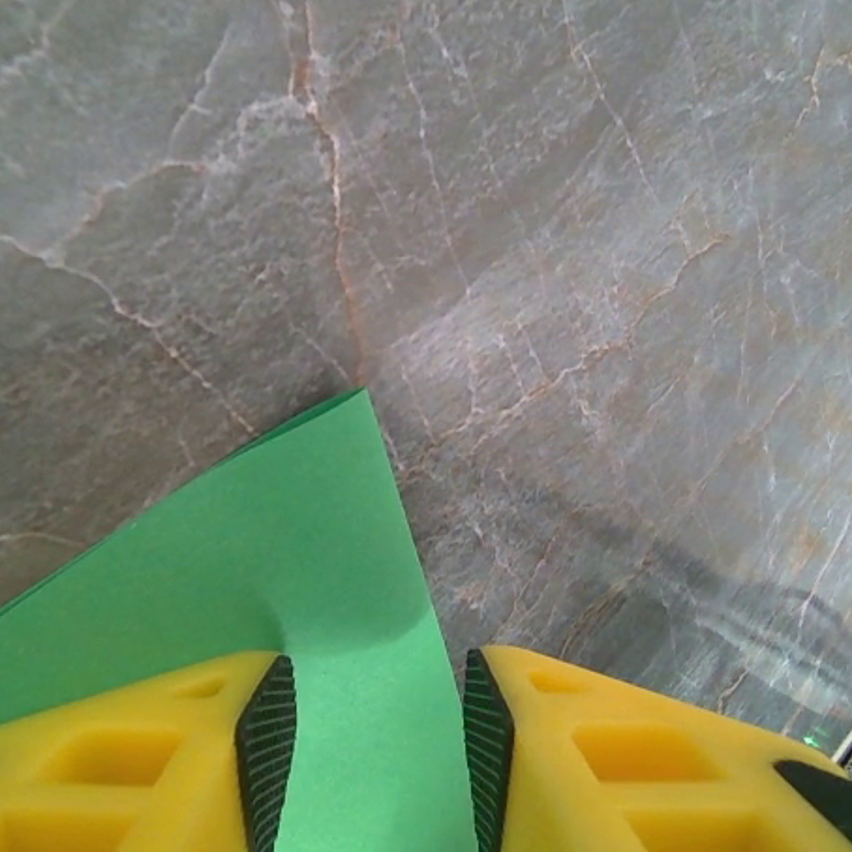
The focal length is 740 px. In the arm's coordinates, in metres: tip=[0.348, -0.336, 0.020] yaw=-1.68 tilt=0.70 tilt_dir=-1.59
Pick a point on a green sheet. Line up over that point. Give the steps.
Green sheet: pixel (282, 550)
Spot straight below the gripper: (342, 651)
Error right in the image ≈ -0.007 m
Error up in the image ≈ 0.019 m
Image right, in the arm's axes = (cos(yaw), sin(yaw)) = (cos(-1.68), sin(-1.68)) = (-0.109, -0.994)
Image up, in the arm's axes = (-sin(yaw), cos(yaw)) = (0.994, -0.109)
Move = error right × image right + error up × image up = -0.007 × (-0.109, -0.994) + 0.019 × (0.994, -0.109) = (0.020, 0.005) m
Target = tip + move = (0.348, -0.336) + (0.020, 0.005) = (0.368, -0.331) m
Distance to move = √(0.020² + 0.005²) = 0.021 m
Lined up before the move (within 0.02 m)? 0.021 ≥ 0.02, so no
